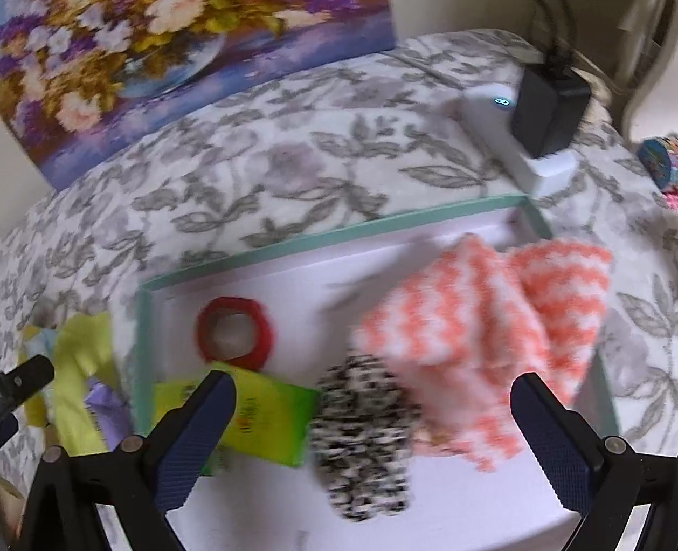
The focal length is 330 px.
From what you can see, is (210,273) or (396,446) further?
(210,273)

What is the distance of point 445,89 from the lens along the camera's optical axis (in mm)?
291

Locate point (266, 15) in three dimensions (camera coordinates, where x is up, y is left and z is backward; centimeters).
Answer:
(30.0, 9.3, -29.2)

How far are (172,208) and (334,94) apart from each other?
20.6 centimetres

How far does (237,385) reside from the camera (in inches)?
6.85

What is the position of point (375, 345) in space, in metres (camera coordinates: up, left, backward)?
(-0.032, -0.017, -0.149)

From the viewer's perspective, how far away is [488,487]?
15.0cm

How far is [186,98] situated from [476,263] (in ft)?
1.347

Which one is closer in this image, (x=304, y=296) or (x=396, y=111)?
(x=304, y=296)

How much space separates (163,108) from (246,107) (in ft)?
0.439

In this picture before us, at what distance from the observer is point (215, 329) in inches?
8.98

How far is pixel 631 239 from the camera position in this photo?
18.9 centimetres

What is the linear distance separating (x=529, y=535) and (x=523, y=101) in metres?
0.287

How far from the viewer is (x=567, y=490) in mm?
57

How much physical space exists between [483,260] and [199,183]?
27.5cm

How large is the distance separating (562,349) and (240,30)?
1.426 feet

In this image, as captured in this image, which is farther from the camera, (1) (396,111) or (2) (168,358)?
(1) (396,111)

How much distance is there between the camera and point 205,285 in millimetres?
241

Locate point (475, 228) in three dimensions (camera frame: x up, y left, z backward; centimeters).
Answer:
(3.3, -9.6, -22.0)

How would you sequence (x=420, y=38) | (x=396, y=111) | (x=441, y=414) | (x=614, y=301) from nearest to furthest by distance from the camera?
(x=441, y=414), (x=614, y=301), (x=396, y=111), (x=420, y=38)

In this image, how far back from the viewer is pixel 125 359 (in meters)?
0.242

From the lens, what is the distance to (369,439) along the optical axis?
0.512 ft

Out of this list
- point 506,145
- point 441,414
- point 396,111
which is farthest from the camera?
point 396,111
